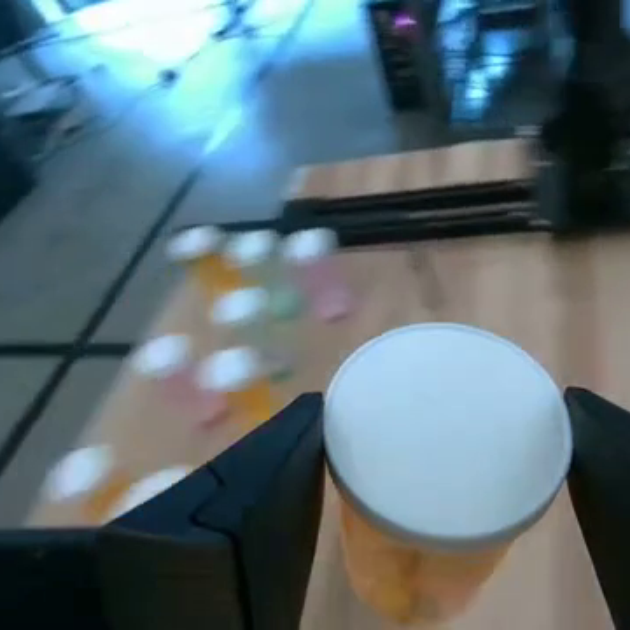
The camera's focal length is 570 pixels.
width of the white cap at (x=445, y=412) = 4.2 cm
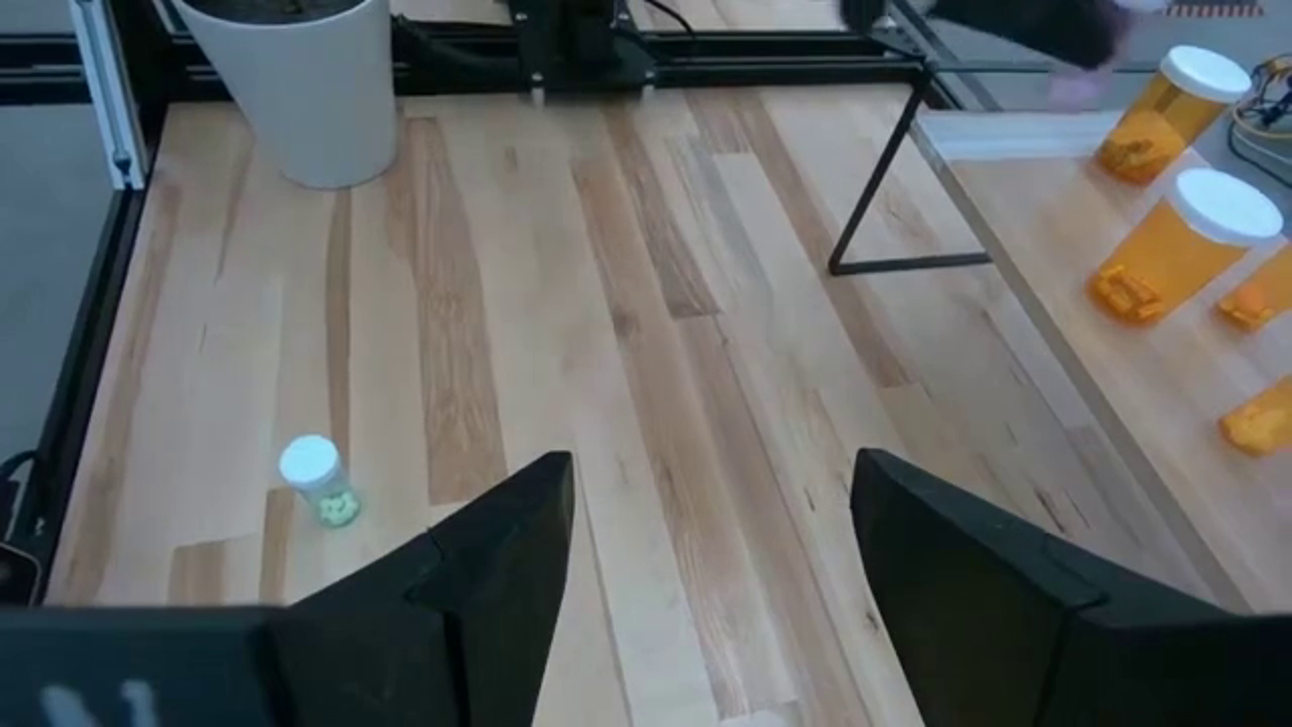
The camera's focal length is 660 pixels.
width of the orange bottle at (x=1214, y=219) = 4.2 cm
